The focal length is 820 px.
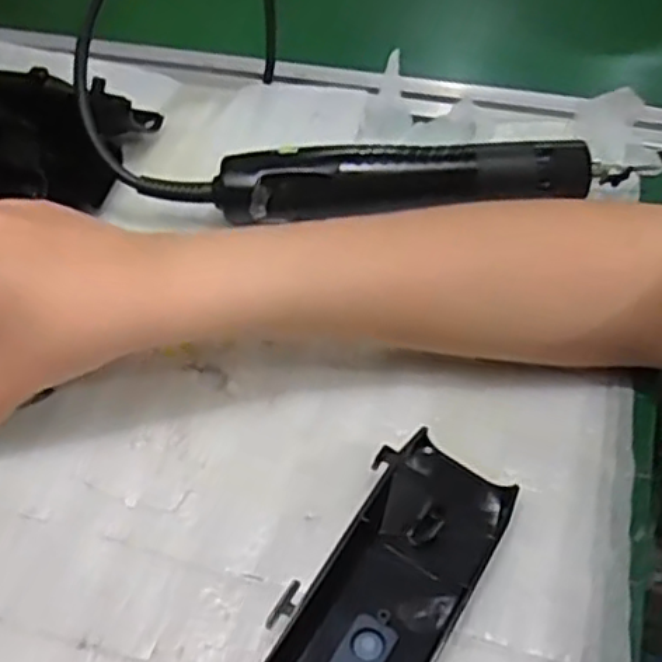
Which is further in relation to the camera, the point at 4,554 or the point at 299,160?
the point at 299,160

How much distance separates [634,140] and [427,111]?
127 mm

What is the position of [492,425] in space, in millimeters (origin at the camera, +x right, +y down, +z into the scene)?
(71, 42, 364)

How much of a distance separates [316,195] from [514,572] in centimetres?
21.4

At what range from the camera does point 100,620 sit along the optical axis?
1.042 feet

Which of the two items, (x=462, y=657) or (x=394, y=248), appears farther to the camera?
(x=394, y=248)

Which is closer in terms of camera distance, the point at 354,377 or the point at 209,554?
the point at 209,554

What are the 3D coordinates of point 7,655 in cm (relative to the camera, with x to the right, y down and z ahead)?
(-12.4, 12.5, 31.1)

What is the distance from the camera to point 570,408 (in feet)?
1.220

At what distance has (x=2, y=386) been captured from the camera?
327 mm

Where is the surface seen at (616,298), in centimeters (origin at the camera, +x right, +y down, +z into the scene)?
(11.6, -1.3, 33.7)

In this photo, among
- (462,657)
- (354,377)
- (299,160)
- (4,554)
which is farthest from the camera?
(299,160)

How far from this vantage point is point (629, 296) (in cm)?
33.6

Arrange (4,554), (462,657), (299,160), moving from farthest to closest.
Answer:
(299,160) > (4,554) > (462,657)

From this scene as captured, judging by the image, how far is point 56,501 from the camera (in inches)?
13.77

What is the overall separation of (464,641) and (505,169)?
0.795 feet

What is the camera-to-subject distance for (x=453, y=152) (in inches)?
17.28

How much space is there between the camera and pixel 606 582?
32.2cm

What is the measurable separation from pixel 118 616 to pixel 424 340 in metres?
0.168

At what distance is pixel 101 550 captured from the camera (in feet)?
1.101

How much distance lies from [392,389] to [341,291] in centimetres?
6.7

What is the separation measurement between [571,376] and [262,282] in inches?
6.03

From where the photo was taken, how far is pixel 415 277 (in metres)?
0.339
